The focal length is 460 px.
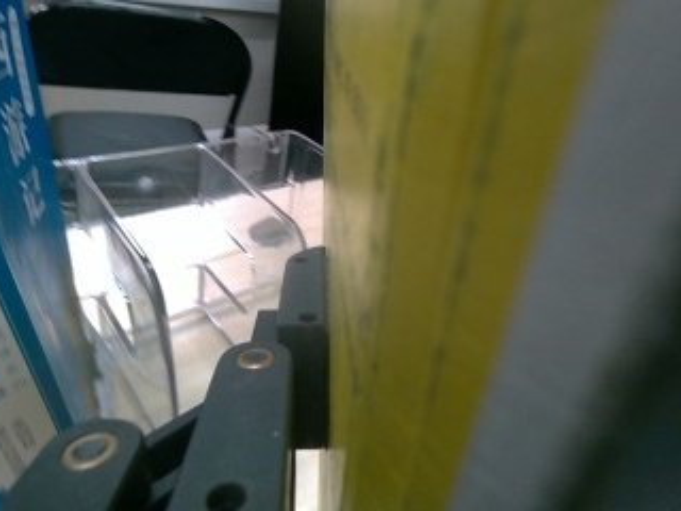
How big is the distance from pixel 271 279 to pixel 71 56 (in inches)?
32.05

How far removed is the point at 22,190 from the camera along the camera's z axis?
20.0cm

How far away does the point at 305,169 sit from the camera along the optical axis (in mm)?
353

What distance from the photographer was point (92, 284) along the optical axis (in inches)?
14.52

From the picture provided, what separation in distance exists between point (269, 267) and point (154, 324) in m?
0.085

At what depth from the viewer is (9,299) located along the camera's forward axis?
0.105 meters

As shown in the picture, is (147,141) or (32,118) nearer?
(32,118)

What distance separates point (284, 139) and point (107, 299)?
190 mm

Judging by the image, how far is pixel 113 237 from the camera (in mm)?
229

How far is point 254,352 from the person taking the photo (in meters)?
0.082

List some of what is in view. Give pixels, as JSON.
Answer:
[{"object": "stand", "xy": [186, 224]}, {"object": "yellow cover", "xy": [409, 267]}]

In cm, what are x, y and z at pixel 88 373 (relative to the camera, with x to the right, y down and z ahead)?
(-14.6, 6.8, 25.9)

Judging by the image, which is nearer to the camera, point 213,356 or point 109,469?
point 109,469

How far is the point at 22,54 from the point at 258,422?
0.222 meters

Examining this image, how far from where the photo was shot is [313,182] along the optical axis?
0.352 metres

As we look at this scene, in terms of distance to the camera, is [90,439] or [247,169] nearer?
[90,439]

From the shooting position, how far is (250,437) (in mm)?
64

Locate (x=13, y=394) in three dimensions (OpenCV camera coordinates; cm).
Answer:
(-8.7, 3.7, 11.8)
